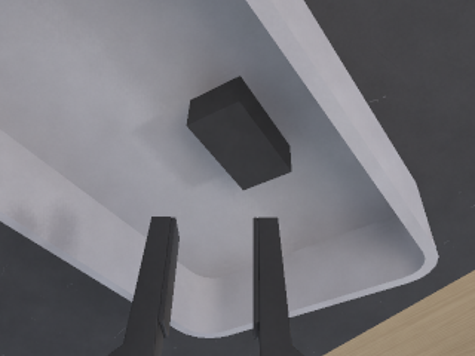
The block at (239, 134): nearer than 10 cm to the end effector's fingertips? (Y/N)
Y

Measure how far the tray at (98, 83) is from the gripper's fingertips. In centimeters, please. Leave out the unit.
8.1

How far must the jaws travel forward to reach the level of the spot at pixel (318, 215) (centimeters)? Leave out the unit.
6.0

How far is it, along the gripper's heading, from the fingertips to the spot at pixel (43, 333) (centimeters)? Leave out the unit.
5.7

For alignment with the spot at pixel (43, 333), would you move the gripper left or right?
left

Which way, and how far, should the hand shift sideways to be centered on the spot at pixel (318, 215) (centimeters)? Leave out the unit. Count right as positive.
4.5

